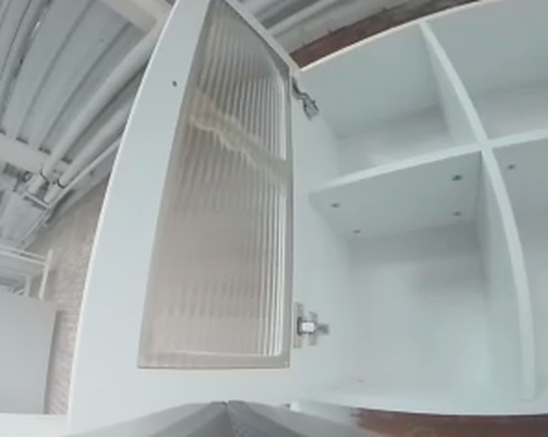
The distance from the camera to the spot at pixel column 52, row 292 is 192 centimetres.
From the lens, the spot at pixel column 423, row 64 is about 54 centimetres away.
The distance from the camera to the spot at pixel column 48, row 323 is 152 centimetres.
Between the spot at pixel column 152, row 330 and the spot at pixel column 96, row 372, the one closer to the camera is the spot at pixel column 96, row 372.
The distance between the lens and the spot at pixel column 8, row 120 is 177 centimetres.
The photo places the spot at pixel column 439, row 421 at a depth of 44 centimetres.
